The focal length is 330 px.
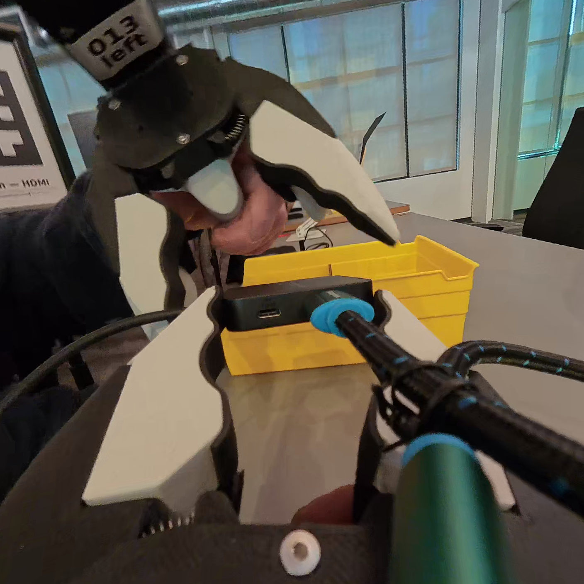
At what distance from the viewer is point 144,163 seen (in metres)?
0.170

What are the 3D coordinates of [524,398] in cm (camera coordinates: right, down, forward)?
(20.3, 9.3, 28.0)

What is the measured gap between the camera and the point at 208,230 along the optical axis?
2.547 ft

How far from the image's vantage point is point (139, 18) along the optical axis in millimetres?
156

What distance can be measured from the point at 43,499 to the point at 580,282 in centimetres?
67.3

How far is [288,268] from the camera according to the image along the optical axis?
0.549 metres

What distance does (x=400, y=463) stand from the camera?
6.2 centimetres

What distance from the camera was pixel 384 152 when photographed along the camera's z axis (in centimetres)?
498.9

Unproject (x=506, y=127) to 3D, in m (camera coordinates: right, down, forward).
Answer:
(2.823, -2.135, 4.558)

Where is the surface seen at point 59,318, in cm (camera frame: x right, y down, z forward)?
(-24.8, 3.0, 36.1)

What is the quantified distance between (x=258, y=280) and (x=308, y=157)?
40.3 cm

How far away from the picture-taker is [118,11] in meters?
0.146

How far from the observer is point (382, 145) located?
195.45 inches

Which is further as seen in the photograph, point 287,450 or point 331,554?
point 287,450

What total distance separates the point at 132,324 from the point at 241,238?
0.296 feet

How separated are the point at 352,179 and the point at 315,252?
38.1 centimetres

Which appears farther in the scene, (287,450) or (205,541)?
(287,450)

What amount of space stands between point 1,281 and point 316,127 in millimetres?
341

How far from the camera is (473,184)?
5.036 metres

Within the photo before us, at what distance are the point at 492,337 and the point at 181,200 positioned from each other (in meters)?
0.372
